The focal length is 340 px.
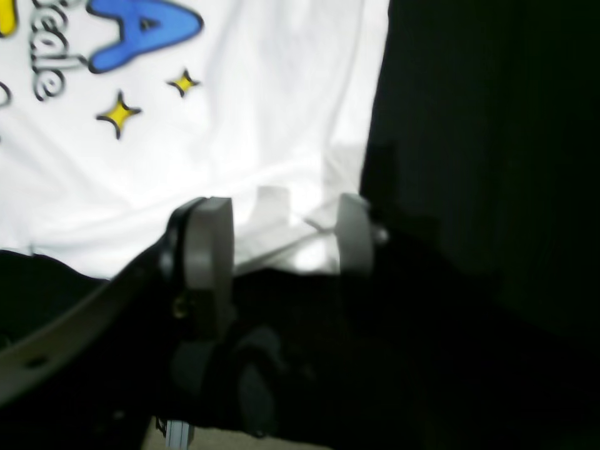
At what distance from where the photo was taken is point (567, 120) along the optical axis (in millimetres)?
225

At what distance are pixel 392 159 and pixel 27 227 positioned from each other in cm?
22.9

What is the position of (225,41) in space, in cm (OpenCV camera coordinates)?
(-4.7, -11.4, 21.0)

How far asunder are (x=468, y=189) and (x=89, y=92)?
0.246 m

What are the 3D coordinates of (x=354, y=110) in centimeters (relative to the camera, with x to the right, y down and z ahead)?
(3.3, -7.0, 21.2)

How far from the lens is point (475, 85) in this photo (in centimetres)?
22.1

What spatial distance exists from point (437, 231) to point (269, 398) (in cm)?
14.0

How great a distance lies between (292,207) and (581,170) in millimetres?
185

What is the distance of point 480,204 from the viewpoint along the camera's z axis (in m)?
0.219

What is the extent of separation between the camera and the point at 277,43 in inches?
8.22

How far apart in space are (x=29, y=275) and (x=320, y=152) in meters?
0.195

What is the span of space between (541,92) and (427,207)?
10.4 centimetres

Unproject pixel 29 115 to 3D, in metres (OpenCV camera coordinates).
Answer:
(-0.173, -0.070, 0.208)

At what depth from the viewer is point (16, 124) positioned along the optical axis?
8.17 inches

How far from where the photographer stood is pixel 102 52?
0.689ft

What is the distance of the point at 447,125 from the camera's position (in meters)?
0.219

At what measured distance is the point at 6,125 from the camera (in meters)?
0.207

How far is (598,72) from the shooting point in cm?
22.7
